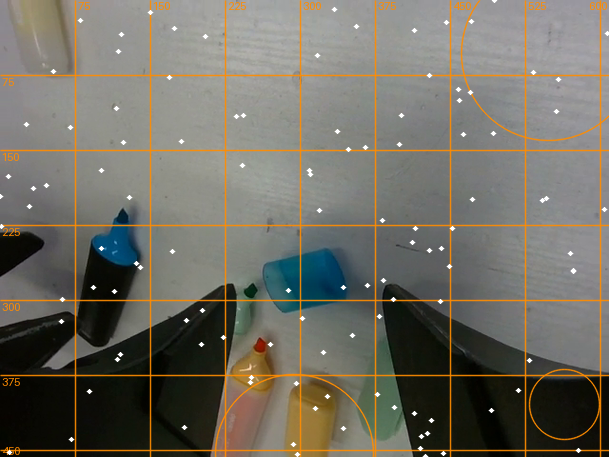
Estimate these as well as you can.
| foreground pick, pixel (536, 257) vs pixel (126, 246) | Pixel (536, 257). |
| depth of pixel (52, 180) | 22 cm. |
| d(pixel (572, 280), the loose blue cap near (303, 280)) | 10 cm. |
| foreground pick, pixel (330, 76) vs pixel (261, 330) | Pixel (330, 76). |
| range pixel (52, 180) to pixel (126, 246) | 7 cm. |
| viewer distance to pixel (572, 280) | 14 cm. |
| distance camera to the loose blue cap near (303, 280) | 16 cm. |
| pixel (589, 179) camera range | 13 cm. |
